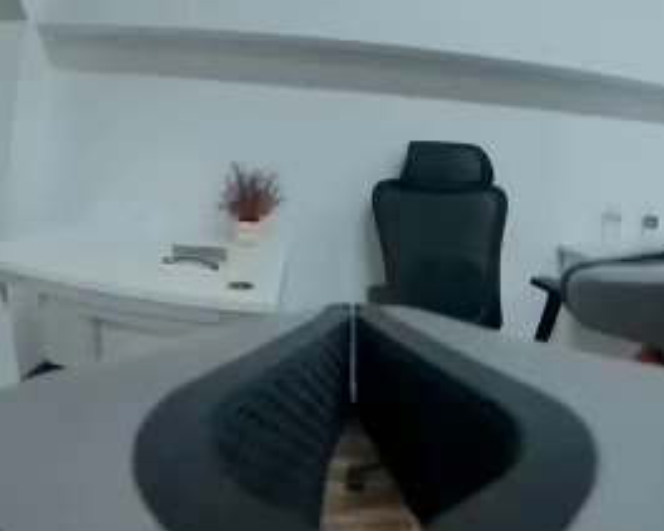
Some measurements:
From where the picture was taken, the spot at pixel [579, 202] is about 1.5 m away.
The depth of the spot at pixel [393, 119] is 1.4 m.
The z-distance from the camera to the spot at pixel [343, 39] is 1.1 m.
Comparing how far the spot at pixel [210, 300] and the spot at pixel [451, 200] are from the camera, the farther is the spot at pixel [451, 200].
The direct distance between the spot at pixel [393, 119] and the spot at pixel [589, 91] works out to 1.0 m.
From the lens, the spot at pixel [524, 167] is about 1.4 m away.
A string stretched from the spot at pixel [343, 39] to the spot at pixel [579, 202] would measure 1.3 m.
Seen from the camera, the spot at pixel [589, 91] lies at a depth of 1.4 m.
